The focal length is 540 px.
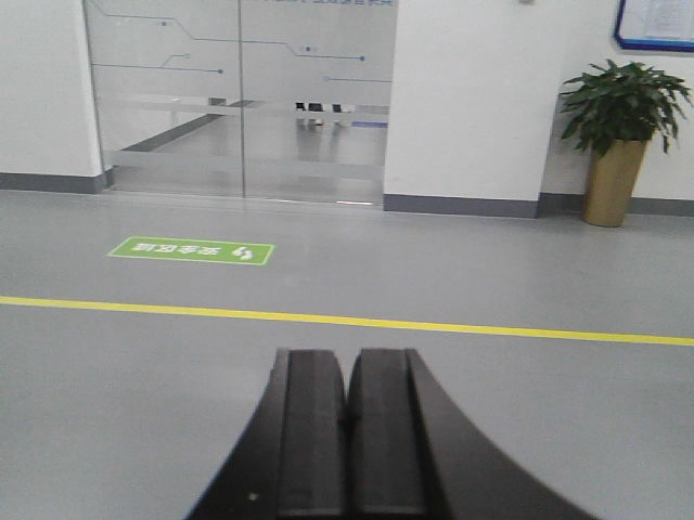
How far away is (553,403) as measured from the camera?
1608 mm

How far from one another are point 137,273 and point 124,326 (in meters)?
0.477

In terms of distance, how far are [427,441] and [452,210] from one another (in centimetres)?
336.4

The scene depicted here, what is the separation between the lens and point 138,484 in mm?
1262

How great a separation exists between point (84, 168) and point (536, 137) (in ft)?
9.262

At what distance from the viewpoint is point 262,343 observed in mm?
1843

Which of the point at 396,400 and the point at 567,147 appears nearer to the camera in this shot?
the point at 396,400

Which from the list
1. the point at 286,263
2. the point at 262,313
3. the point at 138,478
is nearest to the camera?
the point at 138,478

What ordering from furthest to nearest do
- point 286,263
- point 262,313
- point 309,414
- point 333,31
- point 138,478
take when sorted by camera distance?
point 333,31 > point 286,263 > point 262,313 > point 138,478 > point 309,414

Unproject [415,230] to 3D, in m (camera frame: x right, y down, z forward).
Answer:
(0.382, -0.074, 3.017)

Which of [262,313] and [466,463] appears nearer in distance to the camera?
[466,463]

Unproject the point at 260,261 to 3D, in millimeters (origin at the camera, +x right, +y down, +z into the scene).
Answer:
(-412, 87, 2510)

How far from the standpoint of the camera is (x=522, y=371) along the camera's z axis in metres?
1.760

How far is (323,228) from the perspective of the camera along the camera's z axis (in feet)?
9.808

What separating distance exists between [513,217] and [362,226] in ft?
3.267

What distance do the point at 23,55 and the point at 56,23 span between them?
0.967 ft

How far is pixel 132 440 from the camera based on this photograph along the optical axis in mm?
1395

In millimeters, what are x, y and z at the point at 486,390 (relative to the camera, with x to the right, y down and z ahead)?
(425, 456, 1654)

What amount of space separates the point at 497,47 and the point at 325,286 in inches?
70.67

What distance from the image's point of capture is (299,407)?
110 millimetres

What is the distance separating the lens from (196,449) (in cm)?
137.4

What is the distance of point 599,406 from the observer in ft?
5.261

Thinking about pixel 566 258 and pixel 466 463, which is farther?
pixel 566 258
